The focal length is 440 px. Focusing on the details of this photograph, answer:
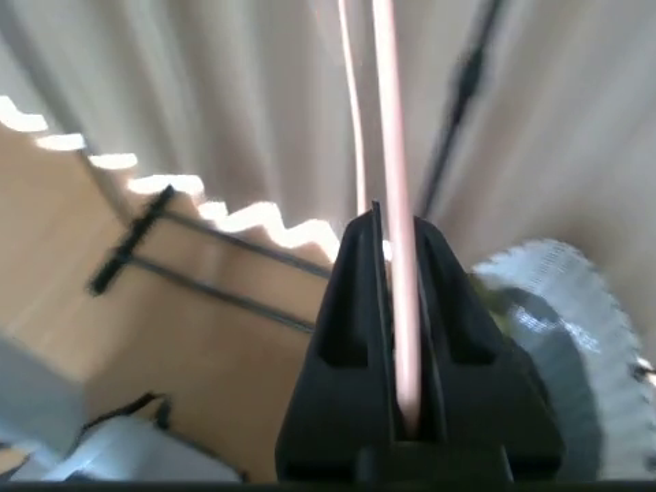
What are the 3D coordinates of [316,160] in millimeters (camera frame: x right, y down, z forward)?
(-25, -194, 1005)

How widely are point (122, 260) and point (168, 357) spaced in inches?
11.54

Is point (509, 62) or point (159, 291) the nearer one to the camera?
point (509, 62)

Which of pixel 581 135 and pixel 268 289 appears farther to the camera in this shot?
pixel 268 289

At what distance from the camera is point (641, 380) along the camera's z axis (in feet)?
1.984

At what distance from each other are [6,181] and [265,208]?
0.735 meters

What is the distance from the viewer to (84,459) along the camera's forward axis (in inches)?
28.06

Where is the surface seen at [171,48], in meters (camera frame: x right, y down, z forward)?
(-0.294, -0.373, 0.847)

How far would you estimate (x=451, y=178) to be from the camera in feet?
2.983

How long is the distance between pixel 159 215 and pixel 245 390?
541mm

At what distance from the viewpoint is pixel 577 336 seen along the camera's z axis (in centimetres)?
77.6

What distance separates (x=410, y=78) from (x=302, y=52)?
188 millimetres

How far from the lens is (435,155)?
85.8 cm

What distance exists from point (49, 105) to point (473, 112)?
1059 mm

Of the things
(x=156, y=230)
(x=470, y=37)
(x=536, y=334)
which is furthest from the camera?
(x=156, y=230)

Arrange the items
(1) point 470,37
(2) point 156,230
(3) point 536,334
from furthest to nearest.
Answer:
(2) point 156,230 > (3) point 536,334 > (1) point 470,37

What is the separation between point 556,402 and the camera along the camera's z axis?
2.681 ft

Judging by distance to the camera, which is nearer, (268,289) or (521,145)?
(521,145)

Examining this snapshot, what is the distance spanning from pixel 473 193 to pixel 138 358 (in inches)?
33.82

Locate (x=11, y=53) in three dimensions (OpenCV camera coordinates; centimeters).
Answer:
(-70.7, -43.0, 102.3)

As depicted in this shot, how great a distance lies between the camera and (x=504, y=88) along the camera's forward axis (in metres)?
0.682

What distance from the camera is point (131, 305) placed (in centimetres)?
112.5

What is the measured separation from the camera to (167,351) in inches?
42.25
